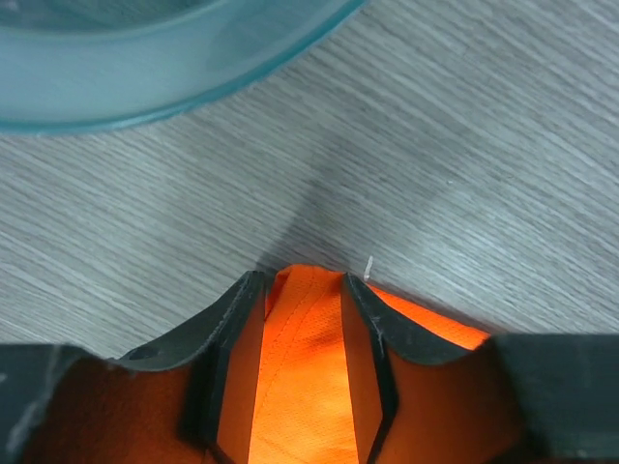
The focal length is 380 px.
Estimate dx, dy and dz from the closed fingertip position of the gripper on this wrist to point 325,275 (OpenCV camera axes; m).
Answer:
(0.009, -0.002, 0.000)

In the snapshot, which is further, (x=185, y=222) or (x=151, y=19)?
(x=185, y=222)

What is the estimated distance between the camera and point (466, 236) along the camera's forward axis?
147 millimetres

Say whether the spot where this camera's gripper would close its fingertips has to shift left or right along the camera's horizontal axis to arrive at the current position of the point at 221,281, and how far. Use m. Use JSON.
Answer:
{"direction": "left", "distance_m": 0.033}

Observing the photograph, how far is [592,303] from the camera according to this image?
15.5 cm

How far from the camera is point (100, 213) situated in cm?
14.6

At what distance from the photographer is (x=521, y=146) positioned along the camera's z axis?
0.136m

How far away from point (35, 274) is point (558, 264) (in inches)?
8.36

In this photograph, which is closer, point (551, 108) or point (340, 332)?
point (551, 108)

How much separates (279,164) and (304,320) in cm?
6.3

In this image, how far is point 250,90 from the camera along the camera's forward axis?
0.131m

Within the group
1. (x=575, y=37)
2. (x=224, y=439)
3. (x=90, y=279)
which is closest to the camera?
(x=224, y=439)

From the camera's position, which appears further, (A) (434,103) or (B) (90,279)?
(B) (90,279)

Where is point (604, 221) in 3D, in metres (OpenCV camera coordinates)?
(0.113, -0.005, 0.144)

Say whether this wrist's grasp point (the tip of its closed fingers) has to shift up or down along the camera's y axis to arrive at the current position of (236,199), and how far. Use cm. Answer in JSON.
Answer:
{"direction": "up", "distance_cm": 3.1}

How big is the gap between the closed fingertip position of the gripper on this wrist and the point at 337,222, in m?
0.027

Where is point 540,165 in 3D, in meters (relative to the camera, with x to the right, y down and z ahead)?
(0.084, -0.025, 0.138)

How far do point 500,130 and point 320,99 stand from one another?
0.065 m

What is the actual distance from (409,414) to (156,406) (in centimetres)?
3.6

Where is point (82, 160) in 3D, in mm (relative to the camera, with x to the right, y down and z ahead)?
(-85, -27, 140)

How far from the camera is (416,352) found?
2.79 inches

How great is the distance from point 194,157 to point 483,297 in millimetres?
126

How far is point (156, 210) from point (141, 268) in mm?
26

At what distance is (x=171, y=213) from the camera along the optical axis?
14.6 cm

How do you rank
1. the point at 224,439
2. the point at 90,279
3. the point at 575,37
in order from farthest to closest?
the point at 90,279 → the point at 575,37 → the point at 224,439

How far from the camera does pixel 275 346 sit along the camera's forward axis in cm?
15.8

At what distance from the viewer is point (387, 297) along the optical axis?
0.505ft
